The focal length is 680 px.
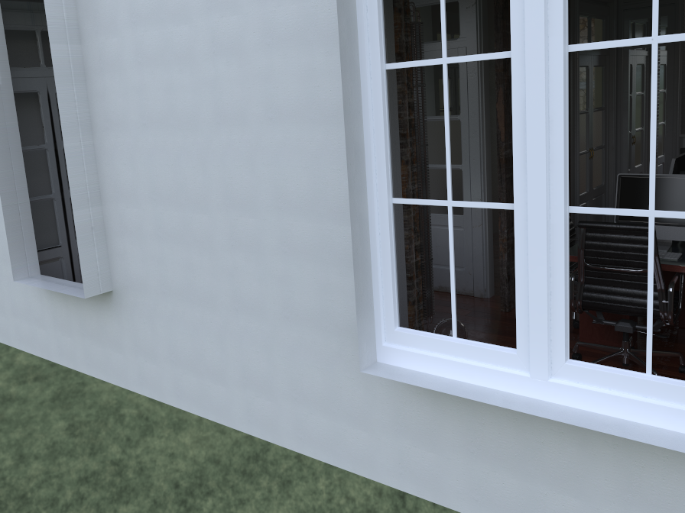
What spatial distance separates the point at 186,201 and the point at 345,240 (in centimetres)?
114

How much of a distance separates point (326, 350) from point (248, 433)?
881 mm

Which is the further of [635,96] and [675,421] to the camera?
[635,96]

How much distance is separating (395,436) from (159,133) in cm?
210

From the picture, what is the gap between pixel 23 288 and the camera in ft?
17.3

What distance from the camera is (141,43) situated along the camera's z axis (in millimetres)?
3747

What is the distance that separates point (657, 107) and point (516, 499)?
746cm

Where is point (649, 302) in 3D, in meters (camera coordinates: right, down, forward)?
(1.02, 0.15, 2.29)

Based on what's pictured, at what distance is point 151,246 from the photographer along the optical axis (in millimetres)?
4104

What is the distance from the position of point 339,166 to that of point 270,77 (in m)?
0.58

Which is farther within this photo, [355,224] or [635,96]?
[635,96]

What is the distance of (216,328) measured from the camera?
3.89 meters

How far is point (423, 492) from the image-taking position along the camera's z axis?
10.5 ft

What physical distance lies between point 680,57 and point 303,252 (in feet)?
18.3

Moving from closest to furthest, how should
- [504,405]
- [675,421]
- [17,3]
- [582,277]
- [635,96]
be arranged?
[675,421], [504,405], [582,277], [17,3], [635,96]

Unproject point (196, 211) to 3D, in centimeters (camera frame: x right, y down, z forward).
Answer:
(-82, -25, 377)

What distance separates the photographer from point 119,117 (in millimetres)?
4022

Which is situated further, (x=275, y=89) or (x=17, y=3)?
(x=17, y=3)

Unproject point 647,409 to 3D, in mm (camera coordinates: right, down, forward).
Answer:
(1026, 514, 2335)

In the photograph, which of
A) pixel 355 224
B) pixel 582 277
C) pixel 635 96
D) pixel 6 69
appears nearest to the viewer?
pixel 355 224

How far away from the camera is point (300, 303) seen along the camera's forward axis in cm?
342

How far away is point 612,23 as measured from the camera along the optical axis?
7177mm

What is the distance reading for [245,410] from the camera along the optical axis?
3885mm
